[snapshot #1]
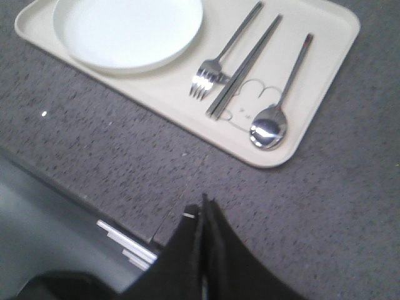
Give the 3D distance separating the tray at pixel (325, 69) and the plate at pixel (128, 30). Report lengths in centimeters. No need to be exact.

25 cm

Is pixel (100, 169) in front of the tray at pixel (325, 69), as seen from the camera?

yep

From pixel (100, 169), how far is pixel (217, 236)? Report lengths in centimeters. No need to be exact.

24 cm

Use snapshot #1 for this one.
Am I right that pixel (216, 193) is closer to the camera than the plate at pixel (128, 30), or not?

yep

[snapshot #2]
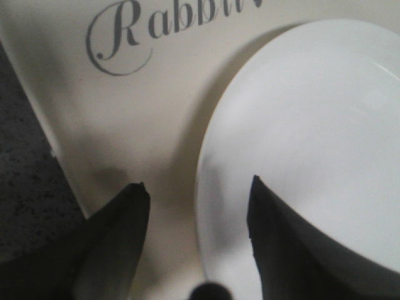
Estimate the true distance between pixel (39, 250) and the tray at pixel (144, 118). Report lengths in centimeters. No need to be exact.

8 cm

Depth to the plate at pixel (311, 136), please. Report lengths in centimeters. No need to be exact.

17 cm

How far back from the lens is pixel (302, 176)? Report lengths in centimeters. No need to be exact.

17 cm

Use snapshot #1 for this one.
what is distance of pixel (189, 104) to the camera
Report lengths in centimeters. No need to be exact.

35 cm

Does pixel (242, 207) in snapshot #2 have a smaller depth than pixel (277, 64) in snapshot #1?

yep

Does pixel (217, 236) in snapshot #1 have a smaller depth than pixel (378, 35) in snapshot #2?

yep

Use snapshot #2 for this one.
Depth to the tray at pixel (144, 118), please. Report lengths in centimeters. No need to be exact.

14 cm

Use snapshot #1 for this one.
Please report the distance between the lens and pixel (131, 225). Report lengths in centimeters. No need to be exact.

28 cm

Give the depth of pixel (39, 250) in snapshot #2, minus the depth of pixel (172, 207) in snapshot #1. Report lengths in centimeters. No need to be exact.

-22 cm

